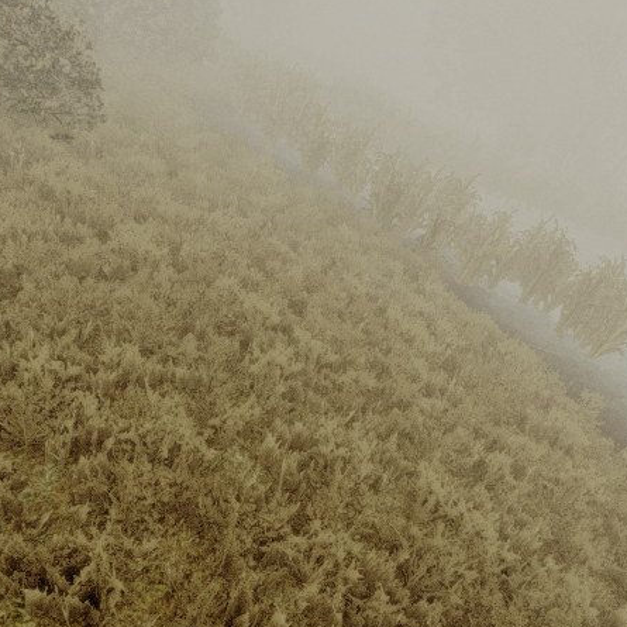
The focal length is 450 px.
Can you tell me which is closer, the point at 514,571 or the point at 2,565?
the point at 2,565

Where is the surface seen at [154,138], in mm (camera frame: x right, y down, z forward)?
(-3617, -3993, 10377)

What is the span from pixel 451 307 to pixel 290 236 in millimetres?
3454

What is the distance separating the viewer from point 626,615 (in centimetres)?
414

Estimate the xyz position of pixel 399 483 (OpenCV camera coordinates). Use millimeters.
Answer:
(938, 1845, 4885)

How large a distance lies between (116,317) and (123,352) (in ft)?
1.49

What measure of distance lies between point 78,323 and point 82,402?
1523mm

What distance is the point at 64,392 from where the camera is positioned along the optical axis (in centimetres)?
409

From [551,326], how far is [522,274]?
1903mm

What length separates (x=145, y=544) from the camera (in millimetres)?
3176

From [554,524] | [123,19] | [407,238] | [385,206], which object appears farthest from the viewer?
[123,19]

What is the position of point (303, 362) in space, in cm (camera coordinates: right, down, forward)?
(-11, 59, 544)

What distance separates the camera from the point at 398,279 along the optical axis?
8.77m

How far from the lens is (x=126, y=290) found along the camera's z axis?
5.40 m

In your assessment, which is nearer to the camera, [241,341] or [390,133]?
[241,341]

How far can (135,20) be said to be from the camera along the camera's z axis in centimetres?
1731

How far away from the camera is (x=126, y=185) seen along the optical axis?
27.1 feet

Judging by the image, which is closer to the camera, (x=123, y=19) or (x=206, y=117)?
(x=206, y=117)

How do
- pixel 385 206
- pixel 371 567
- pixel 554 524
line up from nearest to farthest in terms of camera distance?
1. pixel 371 567
2. pixel 554 524
3. pixel 385 206

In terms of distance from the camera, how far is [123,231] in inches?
246
